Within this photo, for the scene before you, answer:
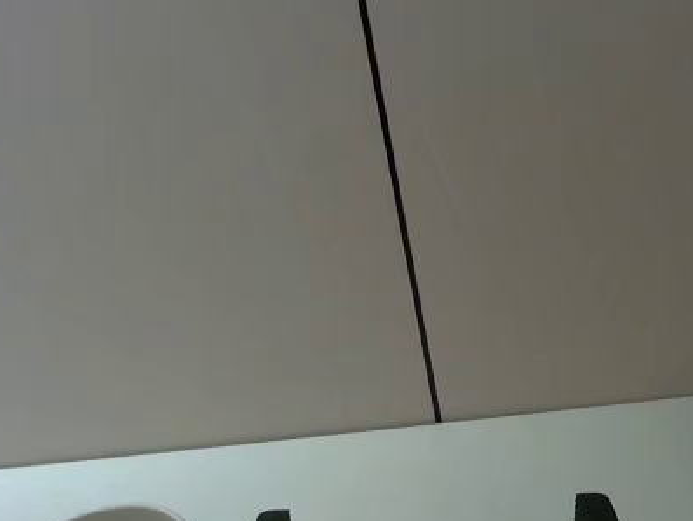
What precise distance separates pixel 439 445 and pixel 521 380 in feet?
0.238

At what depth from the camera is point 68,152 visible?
0.448m

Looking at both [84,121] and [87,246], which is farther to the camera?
[87,246]

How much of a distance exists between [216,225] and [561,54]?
0.763 ft

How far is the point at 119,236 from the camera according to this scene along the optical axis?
466 mm

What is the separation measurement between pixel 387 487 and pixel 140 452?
212mm

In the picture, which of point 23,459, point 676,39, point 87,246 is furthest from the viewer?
point 23,459

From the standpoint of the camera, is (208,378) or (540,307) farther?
(208,378)

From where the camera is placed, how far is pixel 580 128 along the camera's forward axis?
1.279 ft

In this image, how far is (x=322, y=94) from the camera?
0.408 m

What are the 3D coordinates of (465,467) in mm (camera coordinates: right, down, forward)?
(79, 137, 438)

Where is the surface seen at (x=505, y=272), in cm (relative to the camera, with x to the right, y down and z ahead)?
(10.2, 0.8, 43.4)

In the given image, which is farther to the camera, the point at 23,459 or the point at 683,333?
the point at 23,459

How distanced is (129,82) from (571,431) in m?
0.354

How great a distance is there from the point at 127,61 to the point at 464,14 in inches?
7.63

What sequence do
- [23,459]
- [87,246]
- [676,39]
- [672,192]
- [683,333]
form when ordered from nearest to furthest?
1. [676,39]
2. [672,192]
3. [683,333]
4. [87,246]
5. [23,459]

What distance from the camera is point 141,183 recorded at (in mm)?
449

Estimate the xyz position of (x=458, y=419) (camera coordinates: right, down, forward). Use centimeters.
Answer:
(8.1, 11.5, 48.5)

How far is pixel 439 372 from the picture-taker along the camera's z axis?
0.472 meters

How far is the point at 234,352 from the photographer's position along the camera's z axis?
1.607 ft

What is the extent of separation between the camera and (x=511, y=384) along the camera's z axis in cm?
46.7

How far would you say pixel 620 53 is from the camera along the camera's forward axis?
0.370m

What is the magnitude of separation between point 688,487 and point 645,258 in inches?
5.55
